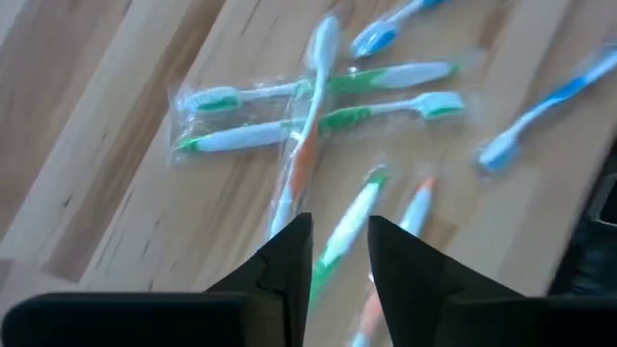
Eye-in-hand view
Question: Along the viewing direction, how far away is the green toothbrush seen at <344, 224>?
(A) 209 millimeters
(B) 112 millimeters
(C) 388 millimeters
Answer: A

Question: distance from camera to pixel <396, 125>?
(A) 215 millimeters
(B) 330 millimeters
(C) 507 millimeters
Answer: A

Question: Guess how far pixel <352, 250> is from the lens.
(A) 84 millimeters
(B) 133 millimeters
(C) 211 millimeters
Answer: C

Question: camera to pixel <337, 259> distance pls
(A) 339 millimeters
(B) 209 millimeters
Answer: B

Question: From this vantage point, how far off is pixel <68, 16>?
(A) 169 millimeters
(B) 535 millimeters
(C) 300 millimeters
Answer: A

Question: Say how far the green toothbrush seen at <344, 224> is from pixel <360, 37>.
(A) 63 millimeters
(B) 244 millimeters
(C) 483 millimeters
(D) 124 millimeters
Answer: D

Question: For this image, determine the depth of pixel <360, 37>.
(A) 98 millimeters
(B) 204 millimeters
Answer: B

